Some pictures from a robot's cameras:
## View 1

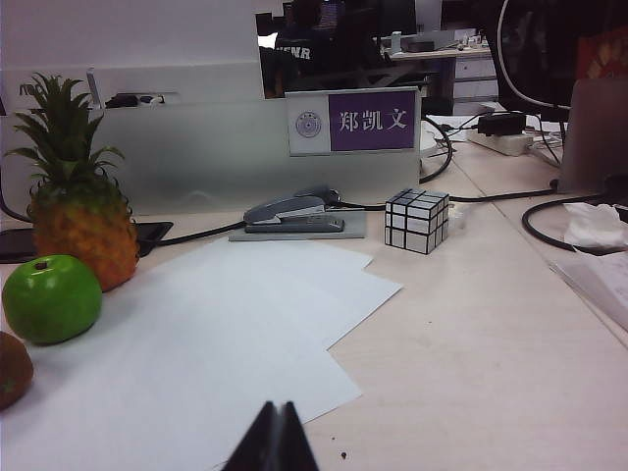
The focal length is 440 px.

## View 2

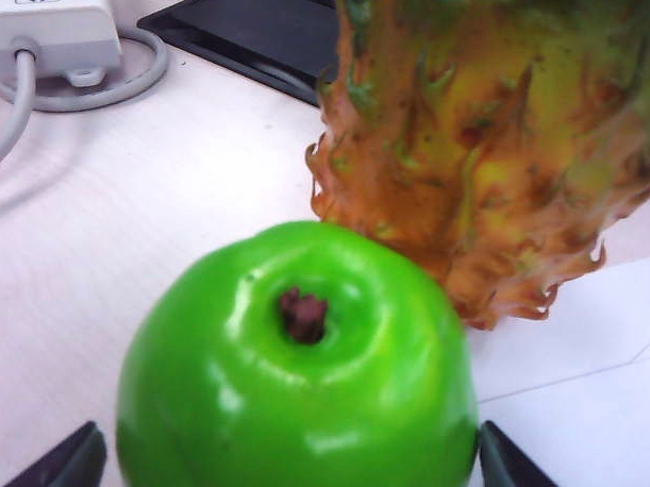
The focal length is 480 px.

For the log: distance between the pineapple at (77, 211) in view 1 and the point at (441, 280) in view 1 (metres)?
0.372
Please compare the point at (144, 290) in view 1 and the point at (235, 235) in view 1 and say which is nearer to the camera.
point at (144, 290) in view 1
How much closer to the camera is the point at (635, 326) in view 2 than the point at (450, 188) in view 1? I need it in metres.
0.543
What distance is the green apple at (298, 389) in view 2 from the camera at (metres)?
0.077
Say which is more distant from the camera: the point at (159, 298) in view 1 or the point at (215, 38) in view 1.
point at (215, 38) in view 1
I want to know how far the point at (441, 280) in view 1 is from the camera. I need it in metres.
0.465
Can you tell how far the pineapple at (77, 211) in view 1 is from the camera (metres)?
0.441
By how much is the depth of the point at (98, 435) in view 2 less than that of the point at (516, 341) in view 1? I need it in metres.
0.280
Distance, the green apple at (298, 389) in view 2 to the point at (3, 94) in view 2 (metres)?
0.241
